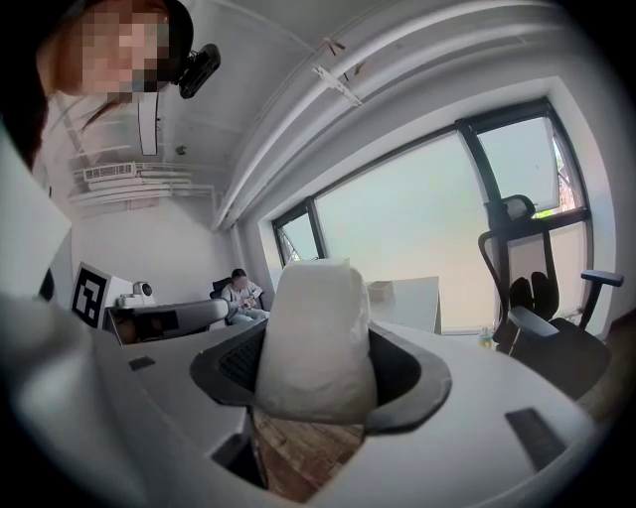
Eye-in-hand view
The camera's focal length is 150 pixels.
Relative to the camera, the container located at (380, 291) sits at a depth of 0.759m.
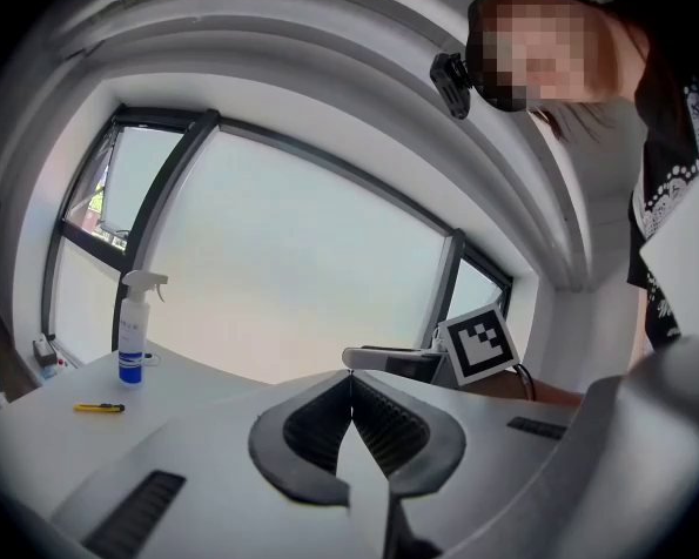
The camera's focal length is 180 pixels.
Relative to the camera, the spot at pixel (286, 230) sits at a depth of 0.811m.
